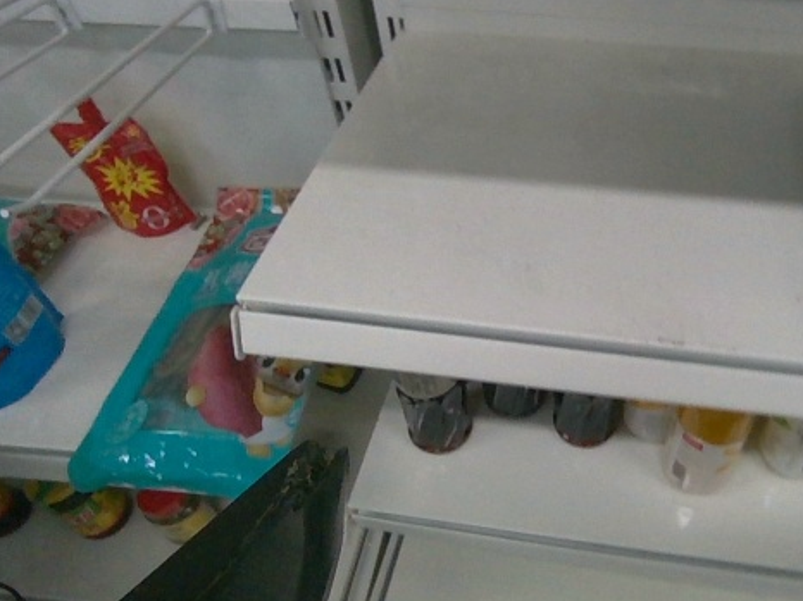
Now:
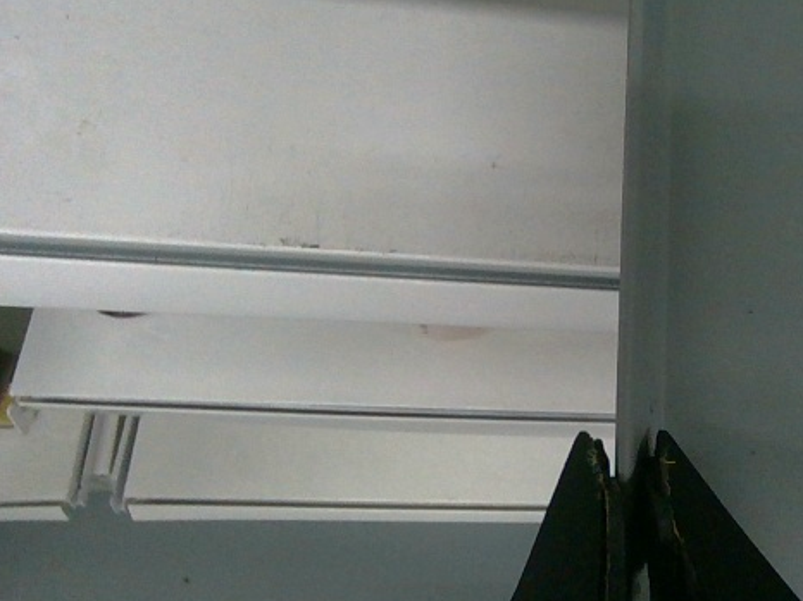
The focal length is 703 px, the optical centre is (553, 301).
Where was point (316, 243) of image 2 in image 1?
[681, 342]
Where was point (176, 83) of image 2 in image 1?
[580, 245]
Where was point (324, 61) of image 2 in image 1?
[671, 234]
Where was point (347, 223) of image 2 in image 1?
[700, 330]
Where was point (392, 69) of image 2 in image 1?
[717, 239]
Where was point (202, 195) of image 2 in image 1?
[604, 310]
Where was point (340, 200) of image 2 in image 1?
[694, 316]
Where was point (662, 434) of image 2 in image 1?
on the gripper
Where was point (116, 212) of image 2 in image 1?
[552, 318]
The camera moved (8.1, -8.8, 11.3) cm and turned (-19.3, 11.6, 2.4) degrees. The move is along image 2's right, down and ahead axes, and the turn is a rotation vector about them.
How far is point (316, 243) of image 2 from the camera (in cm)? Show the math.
Match in image 1: (681, 342)
Lens distortion: small
With the camera's turn undone = (681, 342) rotated by (19.3, -11.6, -2.4) degrees = (535, 98)
Parallax in x = 535 − 316 = 219 px
Pixels from centre = 535 − 553 = -18 px
Depth = (focal length × move right − pixels from centre × move ahead) ÷ parallax = (703 × 8.1 − (-18) × 11.3) ÷ 219 = (5694.3 − (-203.4)) ÷ 219 = 5897.7 ÷ 219 = 26.9 cm
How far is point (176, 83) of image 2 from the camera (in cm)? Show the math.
Match in image 1: (580, 245)
Lens distortion: small
With the camera's turn undone = (580, 245) rotated by (19.3, -11.6, -2.4) degrees = (423, -11)
Parallax in x = 423 − 176 = 247 px
Pixels from centre = 423 − 553 = -130 px
Depth = (focal length × move right − pixels from centre × move ahead) ÷ parallax = (703 × 8.1 − (-130) × 11.3) ÷ 247 = (5694.3 − (-1469)) ÷ 247 = 7163.3 ÷ 247 = 29.0 cm
